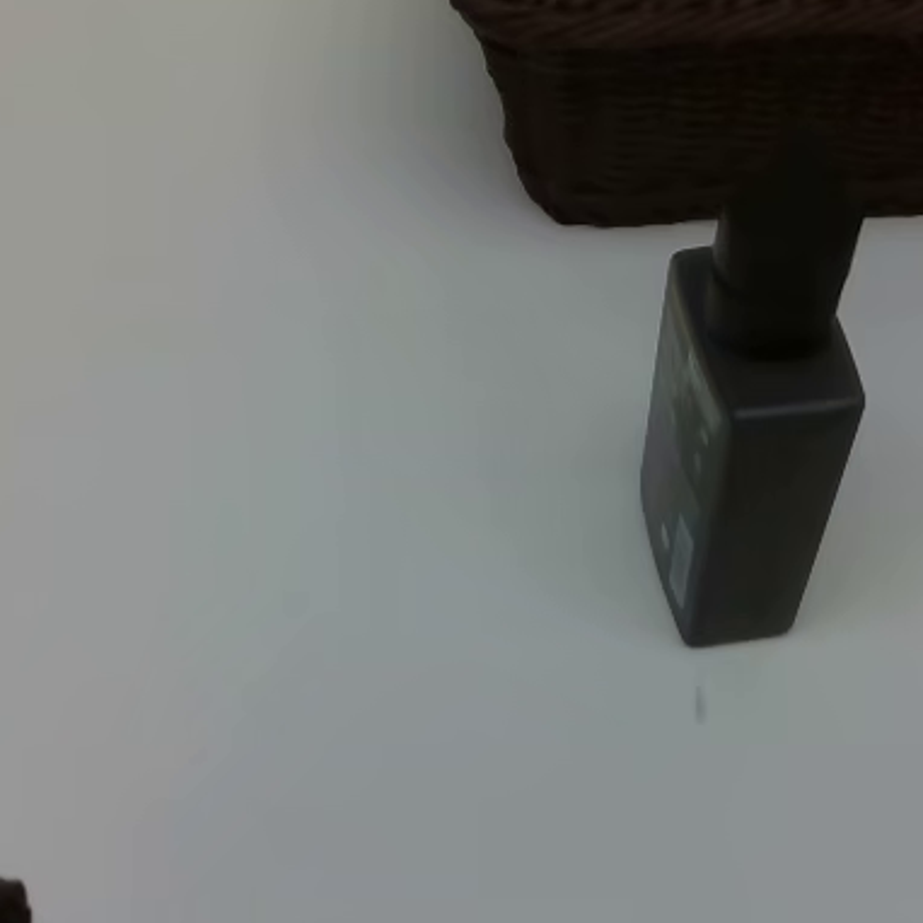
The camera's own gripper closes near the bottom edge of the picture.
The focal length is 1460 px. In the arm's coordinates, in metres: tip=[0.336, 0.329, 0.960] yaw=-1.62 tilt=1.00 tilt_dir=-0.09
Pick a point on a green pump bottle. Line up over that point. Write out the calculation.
Green pump bottle: pixel (750, 443)
Where the gripper would land: below the picture
Offset right in the picture: about 0.068 m
Offset up in the picture: about 0.170 m
Picture right, in the arm's axes = (cos(yaw), sin(yaw)) = (cos(-1.62), sin(-1.62)) = (-0.049, -0.999)
Picture up, in the arm's axes = (-sin(yaw), cos(yaw)) = (0.999, -0.049)
Move = offset right * picture right + offset up * picture up = 0.068 * (-0.049, -0.999) + 0.170 * (0.999, -0.049) = (0.166, -0.076) m
Target = tip + move = (0.336, 0.329) + (0.166, -0.076) = (0.502, 0.253) m
Length of the move = sqrt(0.166^2 + (-0.076)^2) = 0.183 m
Already lined up (within 0.02 m)? 0.183 >= 0.02, so no
